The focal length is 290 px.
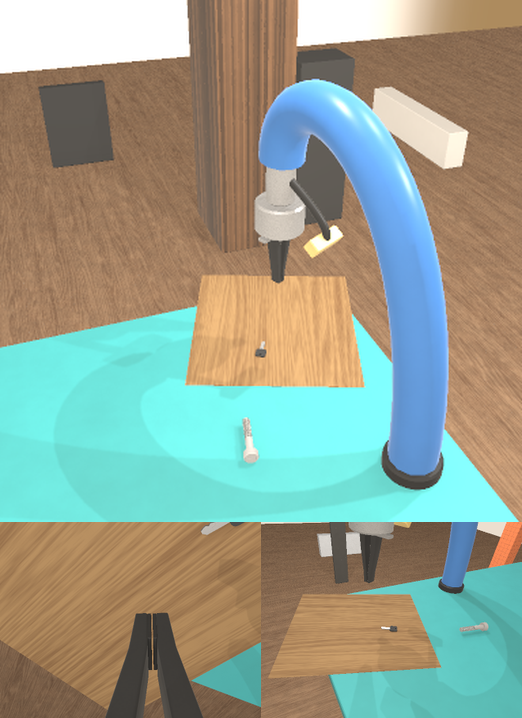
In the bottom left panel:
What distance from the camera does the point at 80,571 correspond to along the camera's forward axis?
25.9 centimetres

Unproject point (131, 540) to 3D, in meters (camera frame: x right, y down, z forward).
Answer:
(0.001, -0.065, 0.239)

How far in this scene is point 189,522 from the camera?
0.227 metres

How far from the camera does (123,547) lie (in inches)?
9.56

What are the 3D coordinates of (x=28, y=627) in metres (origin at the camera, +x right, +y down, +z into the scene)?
(-0.102, 0.008, 0.302)

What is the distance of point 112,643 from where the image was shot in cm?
30.7

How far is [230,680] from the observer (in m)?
0.331

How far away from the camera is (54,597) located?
0.277 metres

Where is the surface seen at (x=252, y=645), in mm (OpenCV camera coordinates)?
(126, 26, 297)

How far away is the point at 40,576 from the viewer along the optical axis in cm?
26.5

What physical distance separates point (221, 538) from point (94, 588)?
0.118 m

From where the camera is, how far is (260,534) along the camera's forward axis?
0.228 metres

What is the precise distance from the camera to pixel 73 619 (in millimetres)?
291
